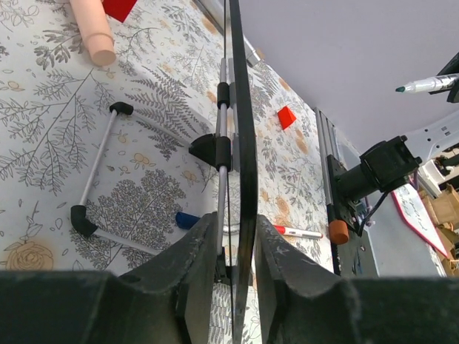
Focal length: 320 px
In the photo, the marker near (436, 83) is found to the right of the gripper.
The along-axis distance from the fingertips to the marker near (436, 83) works out to 5 inches.
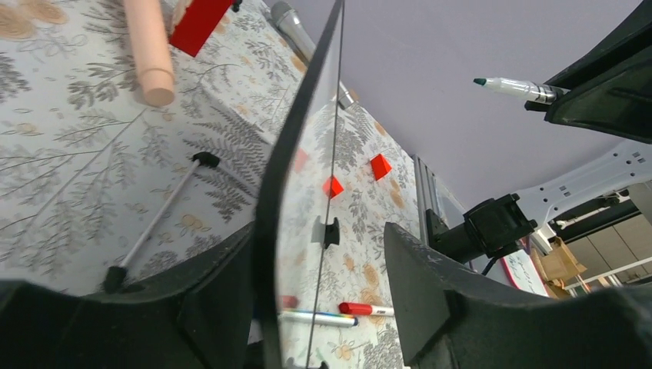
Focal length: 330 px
In the photo, the marker near (544, 94) is found to the right of the gripper.
The along-axis distance from the fingertips to the marker near (544, 94) works out to 3 inches.
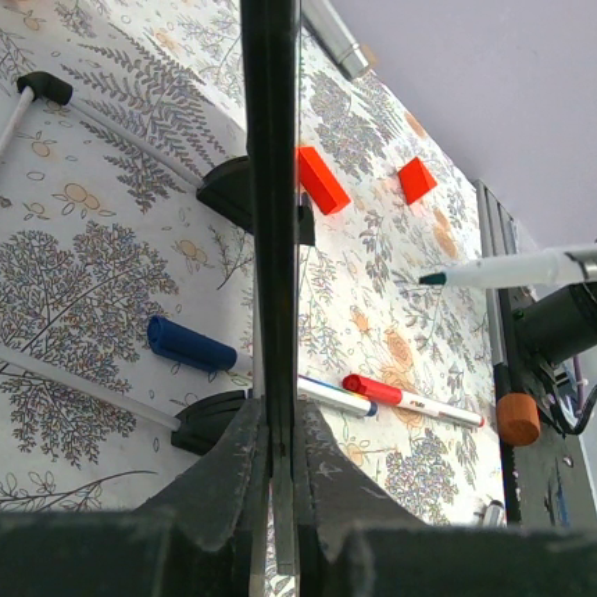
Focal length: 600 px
In the photo, the marker near (593, 263) is found to the right of the gripper.
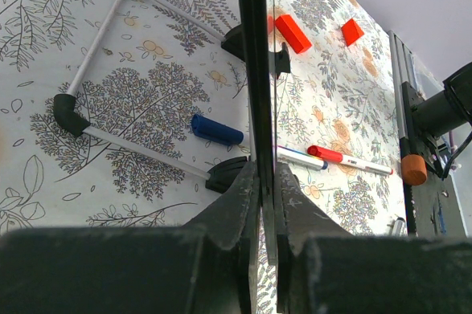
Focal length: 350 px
In the photo, the marker near (325, 153) is found to the right of the gripper.
